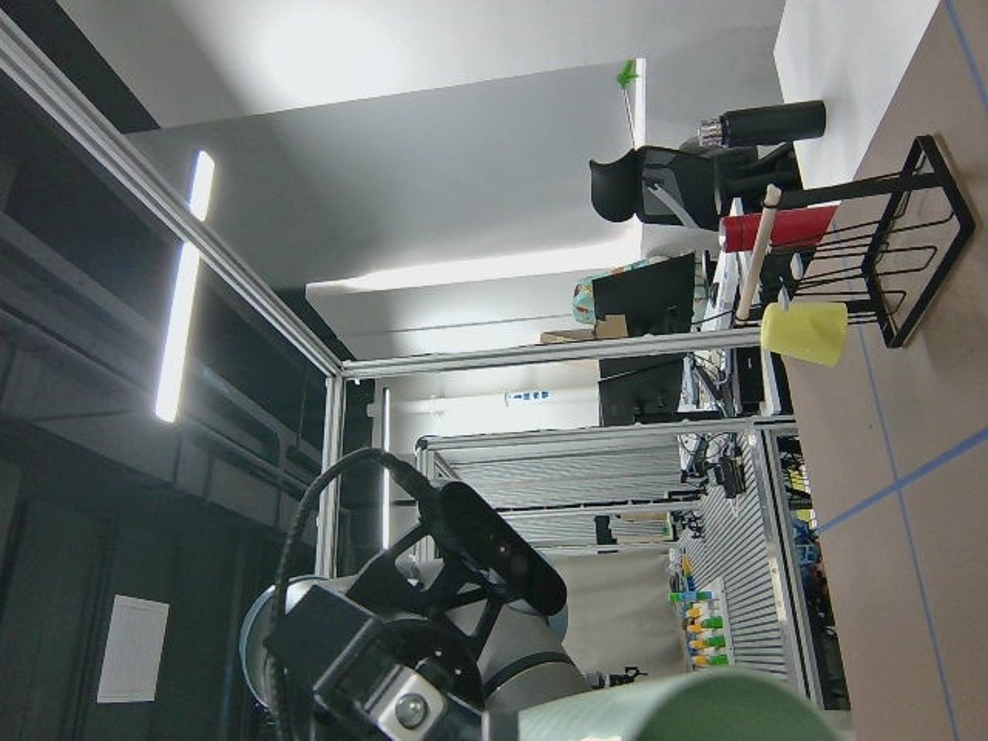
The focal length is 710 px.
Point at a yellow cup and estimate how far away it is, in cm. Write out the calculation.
Location: (811, 331)
Endpoints: (802, 359), (805, 303)
Apparent span = √((805 - 802)² + (359 - 303)²) = 56 px
True span ≈ 6.6 cm
Depth = focal length × true span / apparent span = 710 × 6.6 / 56 = 83.7 cm
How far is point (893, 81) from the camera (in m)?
1.040
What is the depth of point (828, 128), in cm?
132.1
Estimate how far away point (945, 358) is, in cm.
75.9
